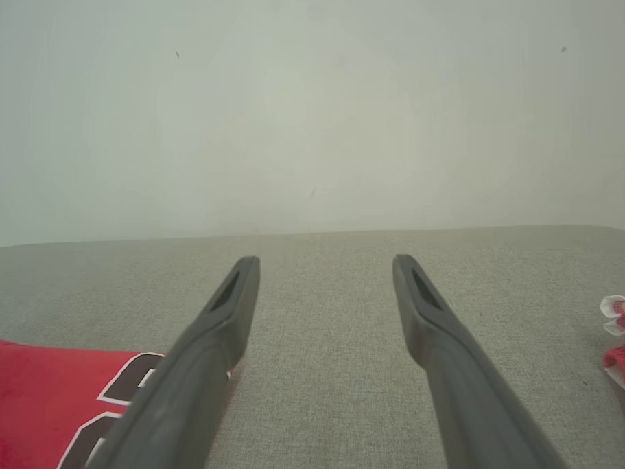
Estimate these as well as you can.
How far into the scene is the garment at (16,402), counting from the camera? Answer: 8.7in.
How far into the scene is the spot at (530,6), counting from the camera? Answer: 16.0in.
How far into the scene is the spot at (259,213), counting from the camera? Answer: 24.7in.
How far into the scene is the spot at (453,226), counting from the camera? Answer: 22.3in.
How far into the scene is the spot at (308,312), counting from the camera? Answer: 11.8in.
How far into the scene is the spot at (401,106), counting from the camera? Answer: 19.4in.
